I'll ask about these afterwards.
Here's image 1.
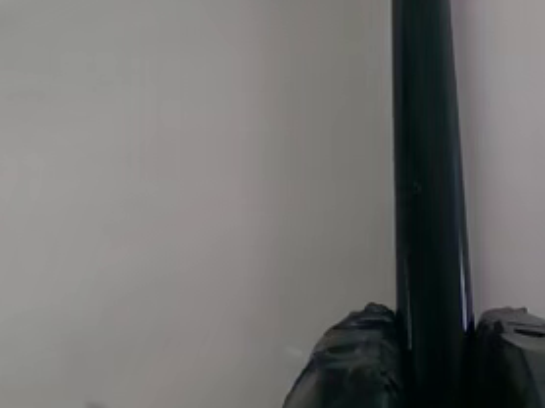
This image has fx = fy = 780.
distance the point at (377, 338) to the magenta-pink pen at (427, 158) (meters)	0.03
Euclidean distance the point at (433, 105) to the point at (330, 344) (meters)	0.04
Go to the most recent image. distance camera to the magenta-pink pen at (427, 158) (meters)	0.10
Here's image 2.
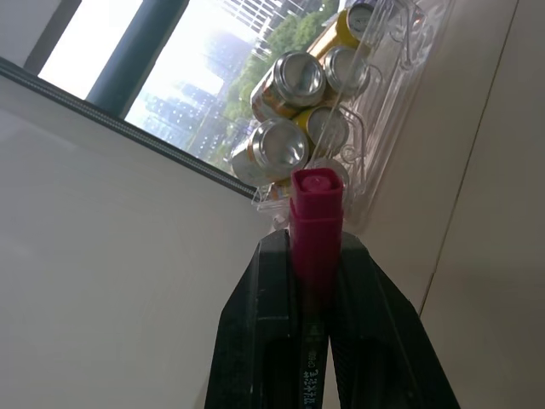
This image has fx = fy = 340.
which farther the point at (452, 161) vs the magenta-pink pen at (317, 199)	point at (452, 161)
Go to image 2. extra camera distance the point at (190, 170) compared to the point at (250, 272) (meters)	0.57
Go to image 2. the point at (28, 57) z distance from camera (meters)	0.55
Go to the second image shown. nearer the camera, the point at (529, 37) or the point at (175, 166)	point at (529, 37)
